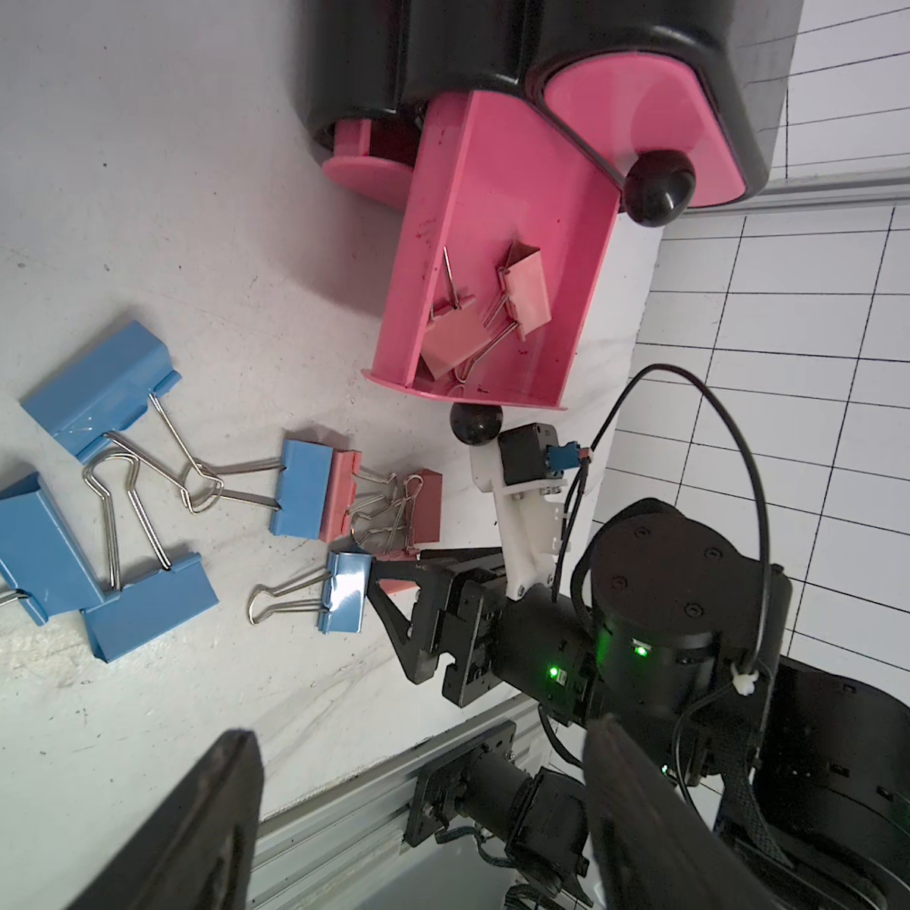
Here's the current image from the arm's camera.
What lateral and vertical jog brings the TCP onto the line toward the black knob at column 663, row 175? 11.4cm to the right and 9.0cm up
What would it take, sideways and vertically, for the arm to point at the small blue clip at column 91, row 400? 11.8cm to the left and 1.9cm up
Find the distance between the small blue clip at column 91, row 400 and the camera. 19.3cm
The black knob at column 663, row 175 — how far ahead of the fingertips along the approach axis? 18.9cm
